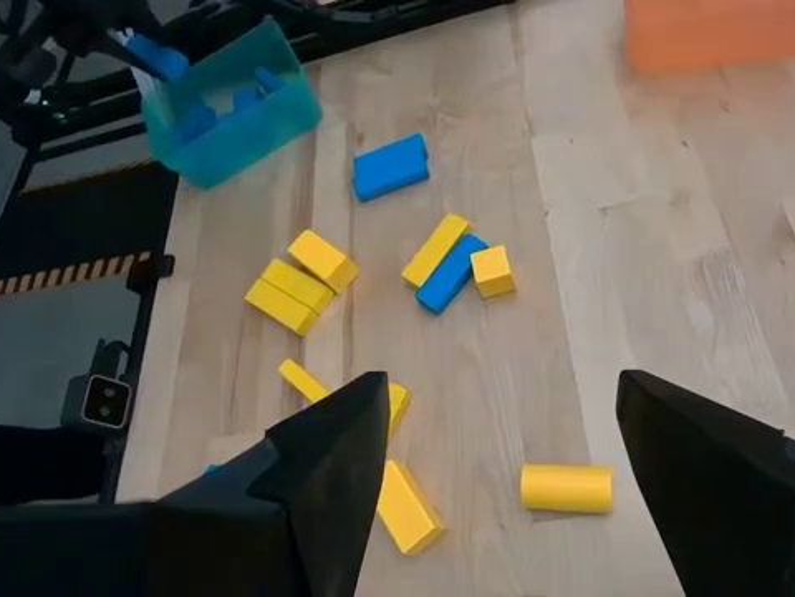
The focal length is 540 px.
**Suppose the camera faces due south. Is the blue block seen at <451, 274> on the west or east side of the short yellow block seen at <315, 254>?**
west

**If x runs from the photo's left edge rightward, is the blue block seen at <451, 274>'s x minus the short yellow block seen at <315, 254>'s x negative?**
no

